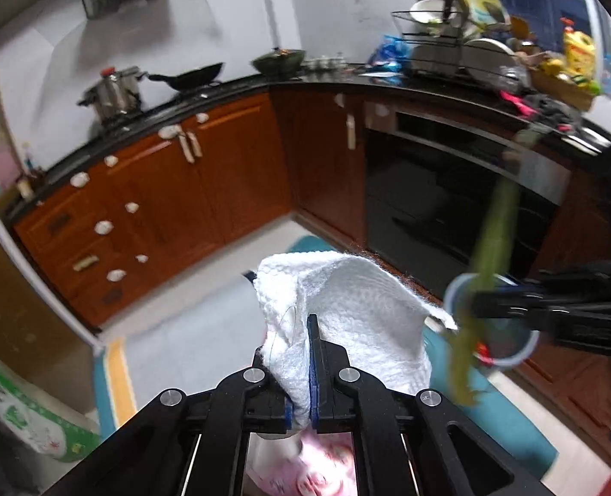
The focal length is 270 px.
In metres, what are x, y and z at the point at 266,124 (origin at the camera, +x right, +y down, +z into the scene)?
(-0.167, -0.543, 1.067)

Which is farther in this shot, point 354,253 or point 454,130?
point 354,253

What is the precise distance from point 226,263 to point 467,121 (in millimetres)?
1163

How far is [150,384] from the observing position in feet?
1.152

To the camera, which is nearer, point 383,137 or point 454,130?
point 454,130

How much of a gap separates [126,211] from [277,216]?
751mm

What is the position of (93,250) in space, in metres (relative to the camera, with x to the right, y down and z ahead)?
(-0.854, -0.001, 0.816)

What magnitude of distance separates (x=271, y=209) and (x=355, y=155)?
0.608 meters

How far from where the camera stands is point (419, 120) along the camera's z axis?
574 mm

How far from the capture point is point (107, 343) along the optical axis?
94.1 cm

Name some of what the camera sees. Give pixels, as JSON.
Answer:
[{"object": "paper towel", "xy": [349, 306]}]

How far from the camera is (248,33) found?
117.2cm

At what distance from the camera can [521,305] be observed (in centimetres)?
11.3

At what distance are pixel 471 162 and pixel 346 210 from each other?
0.575m

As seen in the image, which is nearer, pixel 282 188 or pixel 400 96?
pixel 400 96

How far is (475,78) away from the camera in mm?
526

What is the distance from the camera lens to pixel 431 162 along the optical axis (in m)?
0.615

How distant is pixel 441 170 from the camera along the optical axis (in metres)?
0.601
